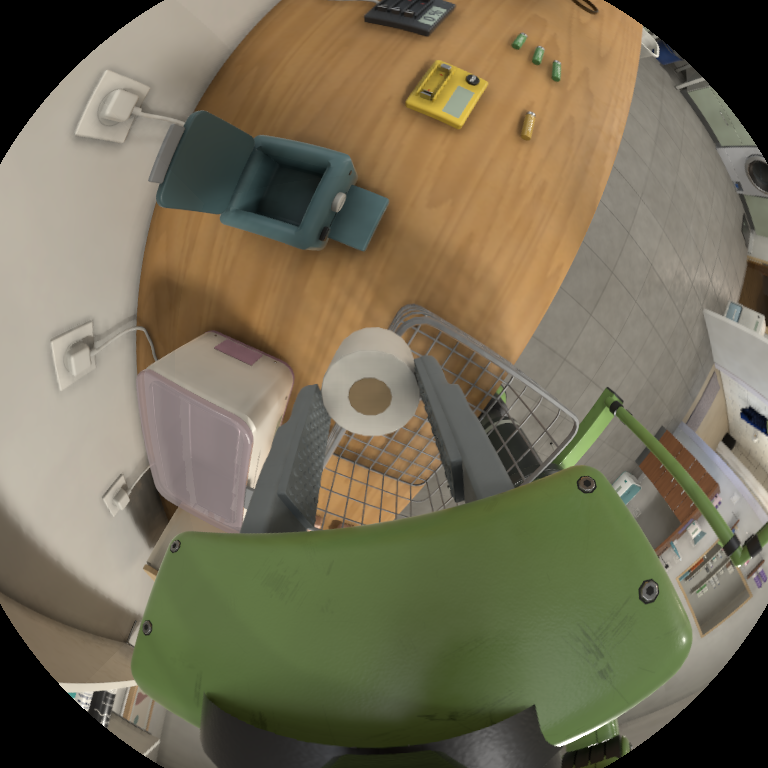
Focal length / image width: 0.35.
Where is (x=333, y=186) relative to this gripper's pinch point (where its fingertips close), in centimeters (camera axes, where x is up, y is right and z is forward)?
(18.6, -4.0, 5.7)

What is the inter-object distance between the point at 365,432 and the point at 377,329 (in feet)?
0.192

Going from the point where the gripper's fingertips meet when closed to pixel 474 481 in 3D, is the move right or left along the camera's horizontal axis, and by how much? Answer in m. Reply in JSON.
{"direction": "right", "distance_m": 0.030}

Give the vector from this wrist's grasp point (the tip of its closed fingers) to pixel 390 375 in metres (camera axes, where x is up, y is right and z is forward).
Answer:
(0.002, 0.011, -0.020)

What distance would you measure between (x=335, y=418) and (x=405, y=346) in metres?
0.056

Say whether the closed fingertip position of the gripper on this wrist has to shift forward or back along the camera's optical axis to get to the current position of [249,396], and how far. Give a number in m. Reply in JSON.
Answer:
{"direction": "forward", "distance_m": 0.117}

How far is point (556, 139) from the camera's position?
198 mm

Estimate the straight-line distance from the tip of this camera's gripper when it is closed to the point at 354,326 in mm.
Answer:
206

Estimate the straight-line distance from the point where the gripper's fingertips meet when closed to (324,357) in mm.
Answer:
226

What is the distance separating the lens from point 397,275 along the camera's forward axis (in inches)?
12.04

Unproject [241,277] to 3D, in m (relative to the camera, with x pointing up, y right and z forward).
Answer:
(0.144, -0.192, 0.305)

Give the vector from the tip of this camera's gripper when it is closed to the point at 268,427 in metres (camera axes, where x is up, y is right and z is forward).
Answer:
(-0.055, -0.133, 0.155)

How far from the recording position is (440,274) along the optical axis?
303mm

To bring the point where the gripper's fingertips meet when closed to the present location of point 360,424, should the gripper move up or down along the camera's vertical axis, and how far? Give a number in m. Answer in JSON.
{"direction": "down", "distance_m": 0.024}

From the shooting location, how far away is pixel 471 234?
278mm

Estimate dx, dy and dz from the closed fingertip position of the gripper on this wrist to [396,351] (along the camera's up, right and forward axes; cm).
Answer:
(1.4, 1.4, -1.7)

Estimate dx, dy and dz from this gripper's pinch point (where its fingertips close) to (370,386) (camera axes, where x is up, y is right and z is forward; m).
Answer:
(-0.003, 0.001, -0.018)

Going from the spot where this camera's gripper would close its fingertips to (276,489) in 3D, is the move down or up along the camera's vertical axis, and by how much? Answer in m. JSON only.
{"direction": "down", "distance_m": 0.035}

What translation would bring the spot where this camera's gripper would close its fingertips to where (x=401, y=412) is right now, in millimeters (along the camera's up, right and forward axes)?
(-17, 17, -11)

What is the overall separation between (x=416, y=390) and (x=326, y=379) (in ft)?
0.145
